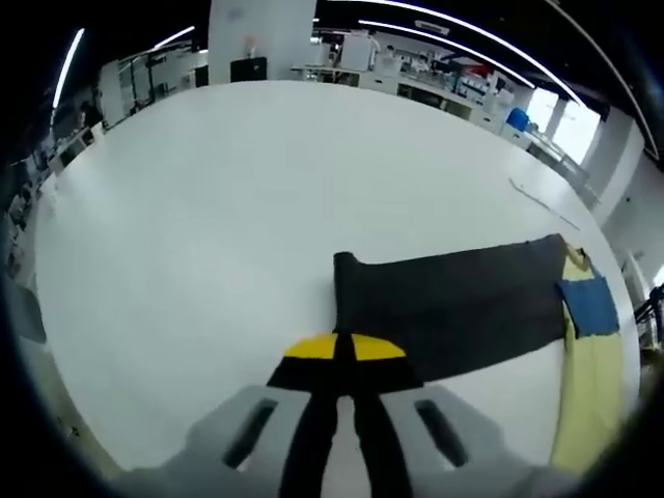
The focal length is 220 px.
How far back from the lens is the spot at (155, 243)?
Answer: ~16.2 centimetres
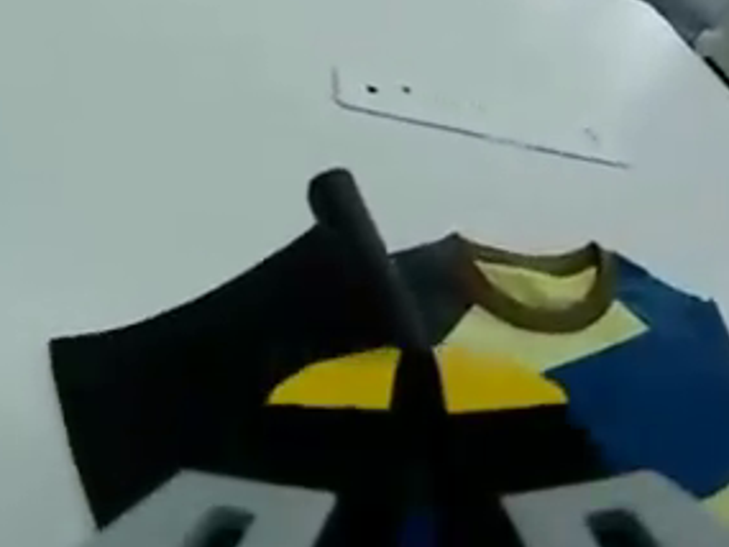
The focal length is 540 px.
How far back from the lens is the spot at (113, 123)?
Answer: ~31.1 centimetres
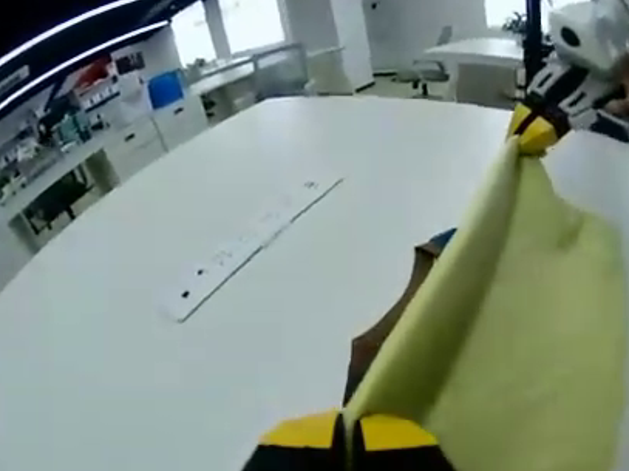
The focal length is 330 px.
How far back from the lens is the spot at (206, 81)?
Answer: ~314.0 centimetres
